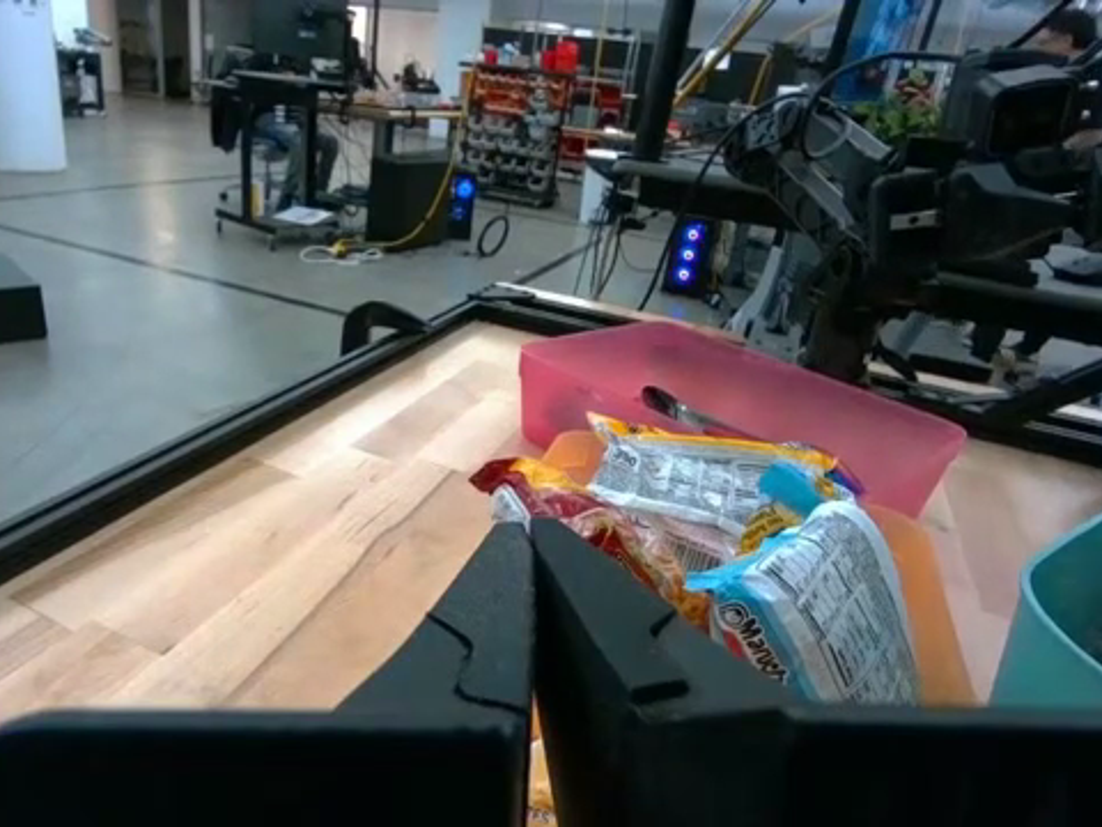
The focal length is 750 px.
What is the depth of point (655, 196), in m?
1.169
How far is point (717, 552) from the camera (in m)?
0.312
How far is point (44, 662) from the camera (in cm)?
31.9
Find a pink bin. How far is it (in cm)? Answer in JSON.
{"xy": [731, 377], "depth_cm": 56.8}
